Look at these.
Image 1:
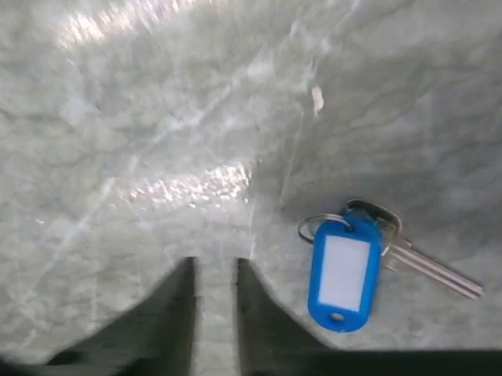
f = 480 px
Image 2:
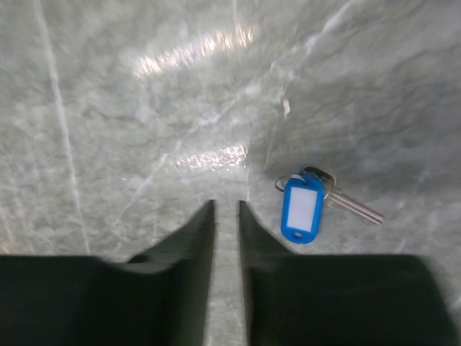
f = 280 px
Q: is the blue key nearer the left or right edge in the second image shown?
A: right
